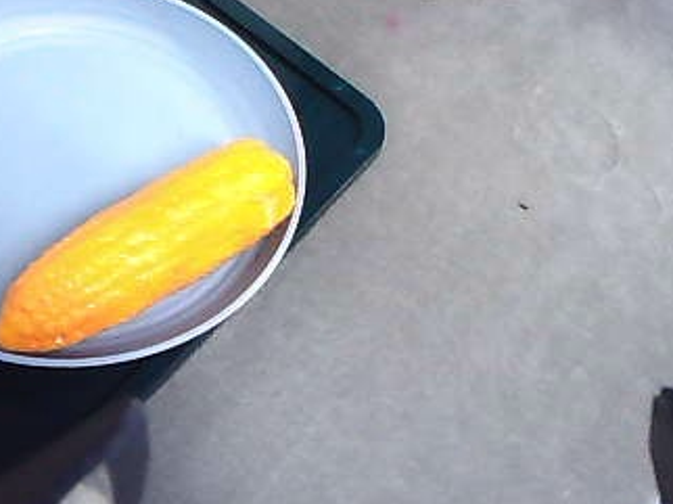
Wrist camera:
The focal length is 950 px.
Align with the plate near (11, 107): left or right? From what I can see, left.
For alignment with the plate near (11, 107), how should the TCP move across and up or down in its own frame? It's 18.8 centimeters left and 5.0 centimeters down.
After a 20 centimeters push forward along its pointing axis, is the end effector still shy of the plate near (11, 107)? Yep
